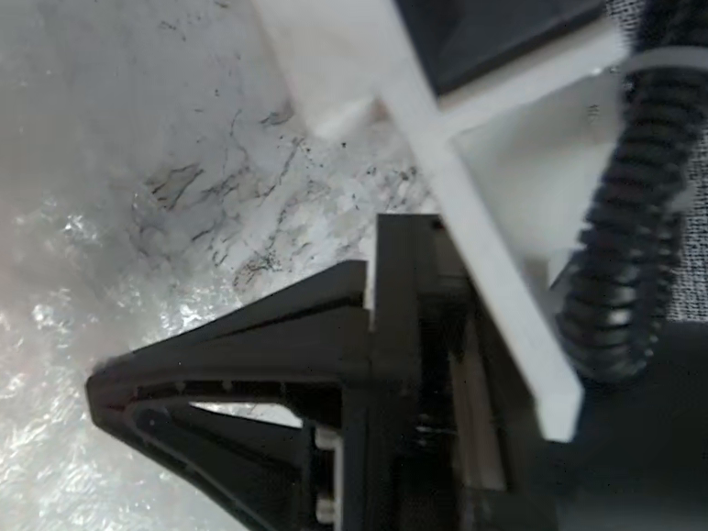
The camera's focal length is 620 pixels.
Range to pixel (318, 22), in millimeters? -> approximately 85 mm
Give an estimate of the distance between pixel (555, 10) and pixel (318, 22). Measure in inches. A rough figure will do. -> approximately 1 in
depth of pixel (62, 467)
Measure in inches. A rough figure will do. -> approximately 7 in
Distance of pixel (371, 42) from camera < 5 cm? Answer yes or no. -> no
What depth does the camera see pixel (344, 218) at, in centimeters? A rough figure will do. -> approximately 31 cm
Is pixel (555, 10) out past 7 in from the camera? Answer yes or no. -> no
